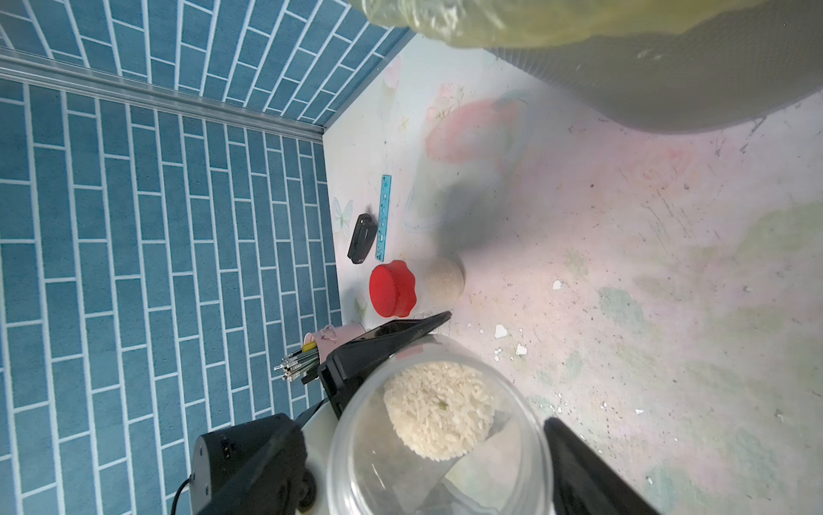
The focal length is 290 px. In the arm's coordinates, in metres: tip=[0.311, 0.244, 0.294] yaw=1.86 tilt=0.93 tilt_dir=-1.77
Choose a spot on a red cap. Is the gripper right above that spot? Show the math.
Red cap: pixel (392, 289)
Where the gripper would land: (643, 309)
Gap right in the image: about -0.221 m
Gap up in the image: about 0.004 m
Image right, in the arm's axes = (cos(yaw), sin(yaw)) = (cos(1.86), sin(1.86)) = (-0.285, 0.958)
Image up, in the arm's axes = (-sin(yaw), cos(yaw)) = (-0.958, -0.285)
Move = gap right * image right + gap up * image up = -0.221 * (-0.285, 0.958) + 0.004 * (-0.958, -0.285) = (0.059, -0.213) m
New position = tip + move = (0.311, 0.244) + (0.059, -0.213) = (0.370, 0.031) m
Length of the move = sqrt(0.059^2 + (-0.213)^2) = 0.221 m
Lined up (within 0.02 m)? 0.221 >= 0.02, so no
